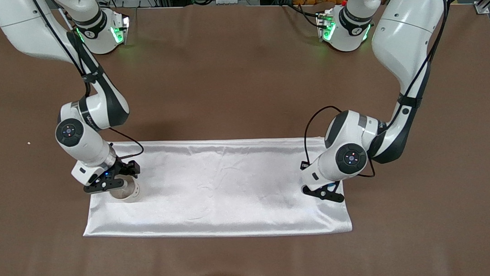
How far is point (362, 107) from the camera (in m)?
1.16
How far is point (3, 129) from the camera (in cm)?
116.2
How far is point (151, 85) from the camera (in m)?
1.22
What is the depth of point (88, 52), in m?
0.72
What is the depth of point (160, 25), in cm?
132.4
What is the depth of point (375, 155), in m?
0.72
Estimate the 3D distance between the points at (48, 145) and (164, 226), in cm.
55.8
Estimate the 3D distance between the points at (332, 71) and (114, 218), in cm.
101.4
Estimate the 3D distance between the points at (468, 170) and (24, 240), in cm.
158.0
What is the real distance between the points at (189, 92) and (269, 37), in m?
0.42
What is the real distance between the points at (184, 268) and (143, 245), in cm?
16.1
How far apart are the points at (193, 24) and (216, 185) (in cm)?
71.5
